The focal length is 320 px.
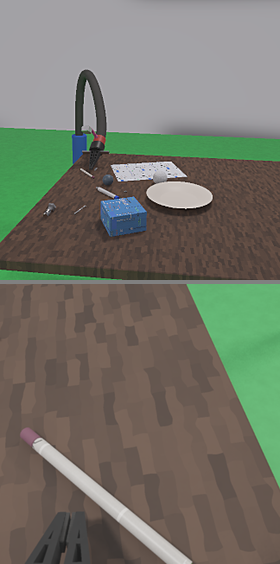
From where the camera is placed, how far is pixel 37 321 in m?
0.271

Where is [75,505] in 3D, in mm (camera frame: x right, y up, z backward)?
(-35, -44, -171)

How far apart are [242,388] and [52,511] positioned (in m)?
1.240

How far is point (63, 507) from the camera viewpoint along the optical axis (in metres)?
0.171

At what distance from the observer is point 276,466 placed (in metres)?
1.095

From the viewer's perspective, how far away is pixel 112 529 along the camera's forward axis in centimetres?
16.3

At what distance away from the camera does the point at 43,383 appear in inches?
8.93

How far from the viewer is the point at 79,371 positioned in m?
0.232

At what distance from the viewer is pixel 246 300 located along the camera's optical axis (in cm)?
165.0

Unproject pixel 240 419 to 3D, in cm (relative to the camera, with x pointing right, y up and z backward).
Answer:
(6.2, 0.3, -20.0)

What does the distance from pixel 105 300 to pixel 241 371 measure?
117.1cm

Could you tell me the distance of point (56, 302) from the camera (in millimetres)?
286

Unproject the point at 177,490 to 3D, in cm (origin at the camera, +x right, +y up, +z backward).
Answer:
(2.0, -3.6, -17.4)

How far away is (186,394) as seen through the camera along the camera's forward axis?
214 mm
